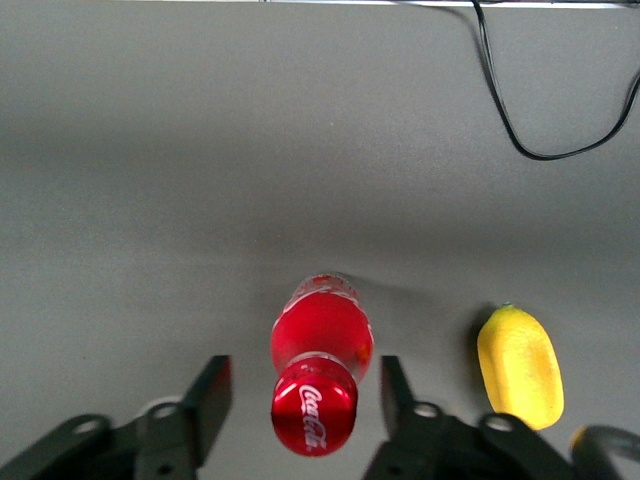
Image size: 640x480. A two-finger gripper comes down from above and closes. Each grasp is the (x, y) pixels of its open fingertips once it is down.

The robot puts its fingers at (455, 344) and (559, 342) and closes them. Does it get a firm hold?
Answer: Yes

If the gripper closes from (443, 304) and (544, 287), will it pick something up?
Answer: No

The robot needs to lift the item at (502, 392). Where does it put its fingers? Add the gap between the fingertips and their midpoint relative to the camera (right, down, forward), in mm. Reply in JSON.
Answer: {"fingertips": [[515, 417], [521, 296]], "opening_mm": 90, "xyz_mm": [144, 87, 284]}

